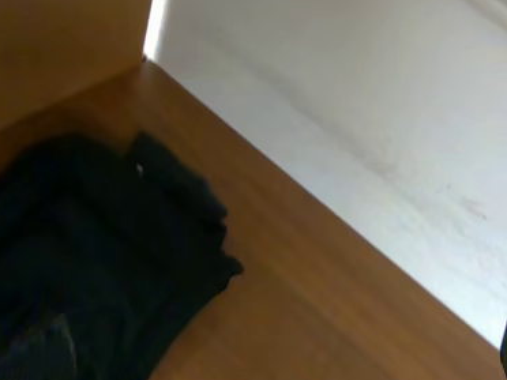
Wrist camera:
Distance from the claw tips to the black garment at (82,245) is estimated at 40.6 centimetres.
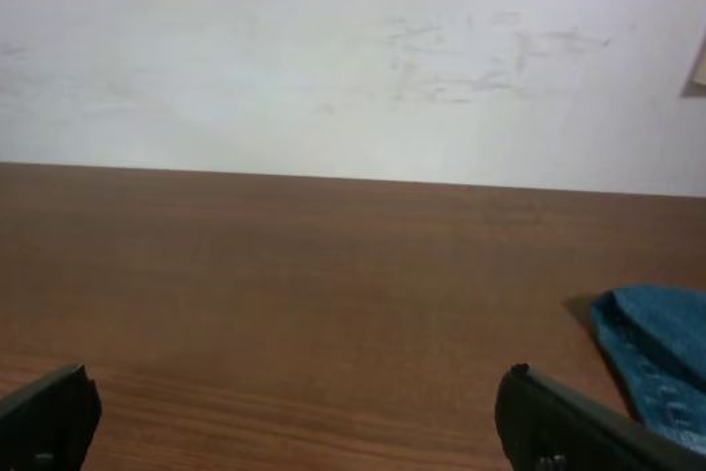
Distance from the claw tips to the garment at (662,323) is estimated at 34.7 centimetres.
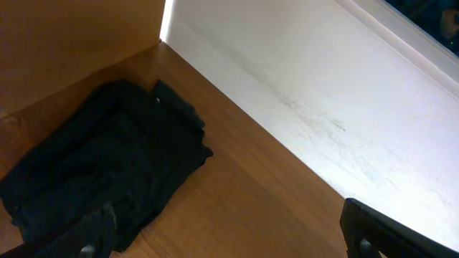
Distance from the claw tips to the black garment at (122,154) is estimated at 38.3 centimetres.
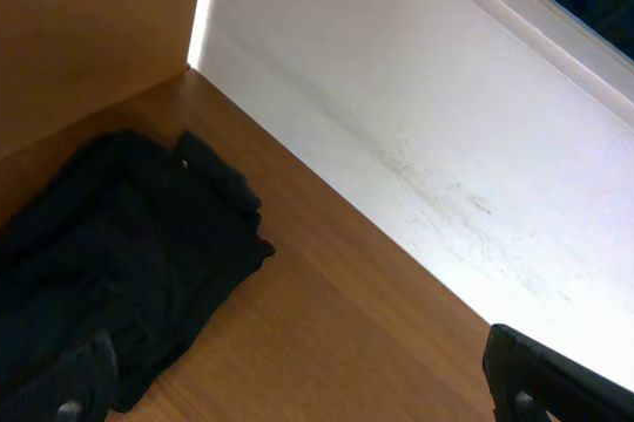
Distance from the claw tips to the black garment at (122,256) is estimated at 38.2 centimetres.
